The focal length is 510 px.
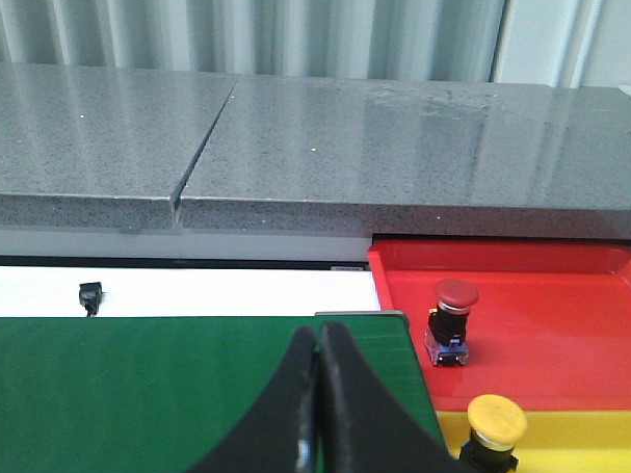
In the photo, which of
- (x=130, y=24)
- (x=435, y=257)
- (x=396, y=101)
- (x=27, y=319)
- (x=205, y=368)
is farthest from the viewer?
(x=130, y=24)

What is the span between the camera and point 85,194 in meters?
0.547

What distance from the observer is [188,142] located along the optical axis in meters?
0.702

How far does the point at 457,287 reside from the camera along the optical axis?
0.460 meters

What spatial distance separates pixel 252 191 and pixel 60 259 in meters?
0.239

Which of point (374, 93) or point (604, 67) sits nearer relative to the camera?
point (374, 93)

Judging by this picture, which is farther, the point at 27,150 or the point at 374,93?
the point at 374,93

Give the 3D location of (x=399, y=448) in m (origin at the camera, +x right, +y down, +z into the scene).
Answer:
(0.011, 0.028, 0.069)

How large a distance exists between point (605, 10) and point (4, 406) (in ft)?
3.966

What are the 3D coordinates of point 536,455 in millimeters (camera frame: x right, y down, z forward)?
(170, 169, 401)

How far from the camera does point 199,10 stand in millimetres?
1068

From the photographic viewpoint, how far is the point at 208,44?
1.113 meters

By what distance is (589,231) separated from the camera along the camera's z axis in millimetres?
593

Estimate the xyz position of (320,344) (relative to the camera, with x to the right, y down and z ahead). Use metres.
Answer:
(0.001, 0.021, 0.102)

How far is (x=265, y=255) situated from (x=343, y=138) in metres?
0.238

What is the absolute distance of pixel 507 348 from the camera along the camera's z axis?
504mm

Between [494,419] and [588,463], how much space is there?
0.408 ft

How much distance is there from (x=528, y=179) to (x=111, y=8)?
88.1 centimetres

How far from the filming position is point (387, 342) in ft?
1.332

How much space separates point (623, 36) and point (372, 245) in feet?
2.814

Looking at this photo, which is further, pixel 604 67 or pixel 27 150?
pixel 604 67

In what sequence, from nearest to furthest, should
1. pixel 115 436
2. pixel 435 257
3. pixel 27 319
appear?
pixel 115 436 → pixel 27 319 → pixel 435 257

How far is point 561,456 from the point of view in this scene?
1.315 feet
